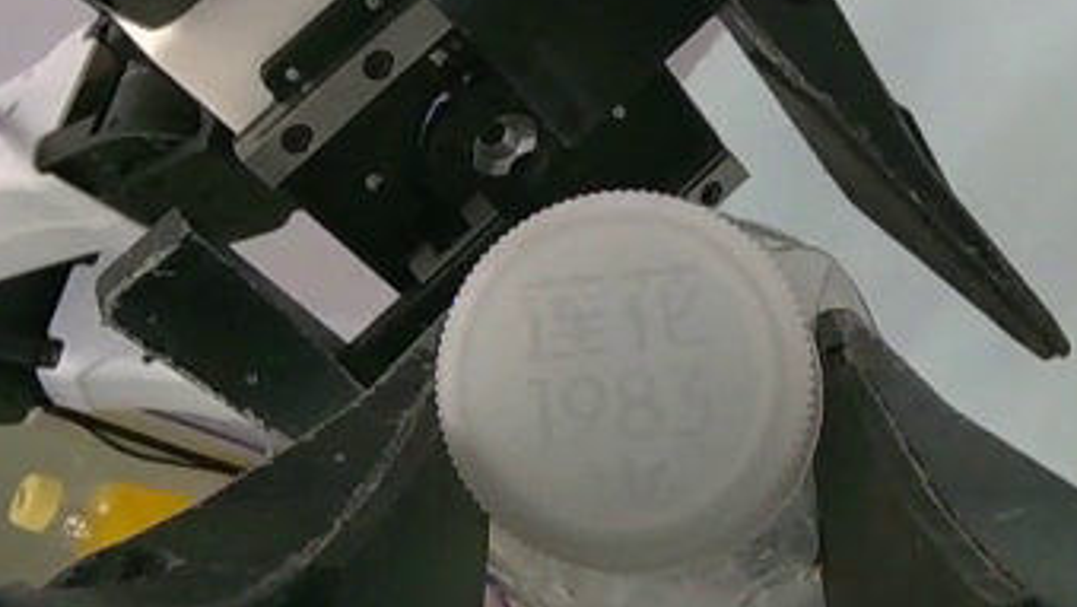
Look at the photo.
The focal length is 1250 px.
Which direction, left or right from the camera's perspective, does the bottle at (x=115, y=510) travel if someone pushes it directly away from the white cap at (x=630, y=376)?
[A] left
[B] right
[A]
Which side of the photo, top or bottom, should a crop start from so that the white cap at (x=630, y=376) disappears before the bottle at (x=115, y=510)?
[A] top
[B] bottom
[A]
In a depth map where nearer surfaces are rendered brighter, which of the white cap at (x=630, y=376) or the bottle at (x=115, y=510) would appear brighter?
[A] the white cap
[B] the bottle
[A]
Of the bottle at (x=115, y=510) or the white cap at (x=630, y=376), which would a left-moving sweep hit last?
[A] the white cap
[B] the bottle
[B]
